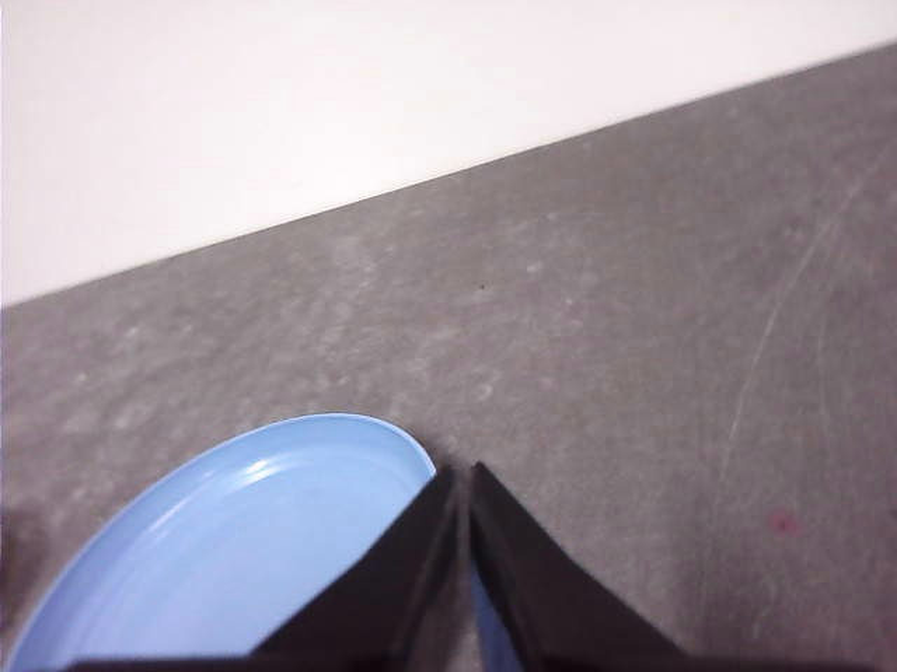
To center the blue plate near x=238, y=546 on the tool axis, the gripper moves 11 cm left and 14 cm down.
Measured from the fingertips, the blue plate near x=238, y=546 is 24 cm away.
